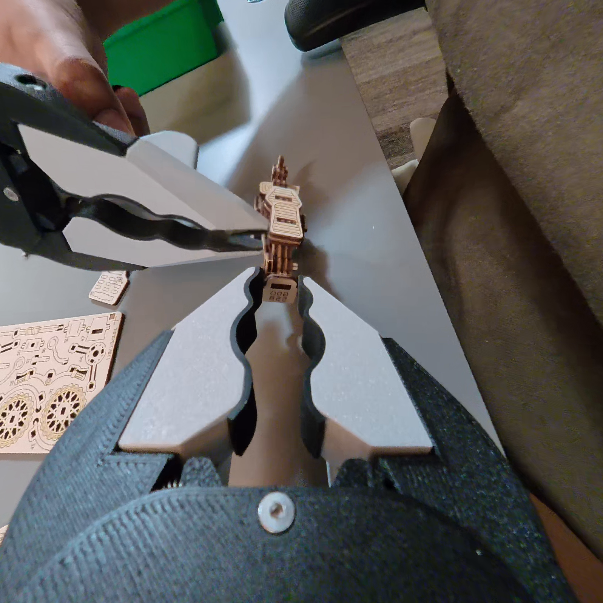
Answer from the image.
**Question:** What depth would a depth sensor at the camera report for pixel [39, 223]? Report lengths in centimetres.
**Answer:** 14.1

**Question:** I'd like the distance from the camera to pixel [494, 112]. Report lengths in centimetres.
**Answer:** 11.3

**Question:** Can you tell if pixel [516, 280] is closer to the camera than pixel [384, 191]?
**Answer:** yep

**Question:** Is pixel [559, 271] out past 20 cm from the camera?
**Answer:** nope

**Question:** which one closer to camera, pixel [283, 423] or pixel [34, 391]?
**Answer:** pixel [283, 423]

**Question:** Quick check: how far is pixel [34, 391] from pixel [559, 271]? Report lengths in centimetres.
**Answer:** 30.4

